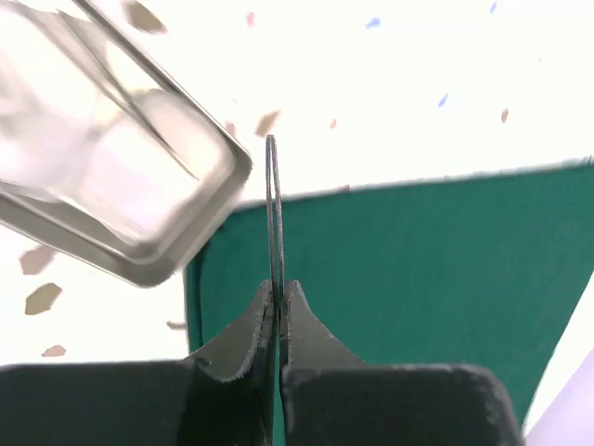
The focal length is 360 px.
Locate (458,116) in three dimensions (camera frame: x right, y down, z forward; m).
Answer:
(0.127, -0.089, 0.292)

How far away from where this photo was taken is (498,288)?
0.426m

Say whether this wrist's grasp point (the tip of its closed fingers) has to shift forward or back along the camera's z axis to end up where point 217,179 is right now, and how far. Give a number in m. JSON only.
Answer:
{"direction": "forward", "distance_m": 0.059}

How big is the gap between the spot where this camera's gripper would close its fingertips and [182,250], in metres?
0.069

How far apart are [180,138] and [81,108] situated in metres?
0.046

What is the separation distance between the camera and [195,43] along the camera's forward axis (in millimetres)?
177

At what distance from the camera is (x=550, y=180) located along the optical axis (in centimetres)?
39.5

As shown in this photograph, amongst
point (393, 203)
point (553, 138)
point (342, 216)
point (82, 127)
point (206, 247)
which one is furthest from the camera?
point (553, 138)

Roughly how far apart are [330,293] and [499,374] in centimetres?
39.8

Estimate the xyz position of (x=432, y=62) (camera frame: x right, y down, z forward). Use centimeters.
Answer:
(9.3, -11.7, 25.8)

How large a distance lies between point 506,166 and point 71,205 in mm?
364

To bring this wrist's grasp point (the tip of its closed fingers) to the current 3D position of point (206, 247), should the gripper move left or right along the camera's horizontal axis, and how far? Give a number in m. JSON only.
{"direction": "left", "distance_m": 0.049}

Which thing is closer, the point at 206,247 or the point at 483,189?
the point at 206,247

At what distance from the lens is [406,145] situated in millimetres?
274

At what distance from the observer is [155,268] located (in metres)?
0.194

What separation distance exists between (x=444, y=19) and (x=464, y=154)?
0.369ft

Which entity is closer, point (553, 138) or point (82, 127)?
point (82, 127)

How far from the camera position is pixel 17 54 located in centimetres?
14.5

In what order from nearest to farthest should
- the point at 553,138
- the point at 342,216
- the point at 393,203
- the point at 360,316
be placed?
the point at 342,216 → the point at 393,203 → the point at 360,316 → the point at 553,138

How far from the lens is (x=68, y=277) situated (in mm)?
186

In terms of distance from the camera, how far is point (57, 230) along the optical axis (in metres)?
0.175

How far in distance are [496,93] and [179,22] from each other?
0.261m

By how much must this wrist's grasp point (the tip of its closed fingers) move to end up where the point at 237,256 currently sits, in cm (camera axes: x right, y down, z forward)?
(-3.3, -0.5, 8.1)

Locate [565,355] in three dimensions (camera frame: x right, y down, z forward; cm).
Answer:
(49.4, 24.3, 67.2)

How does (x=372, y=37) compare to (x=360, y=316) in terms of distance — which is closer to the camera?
(x=372, y=37)

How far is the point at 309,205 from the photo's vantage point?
24.4 cm

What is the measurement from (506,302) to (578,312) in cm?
28.2
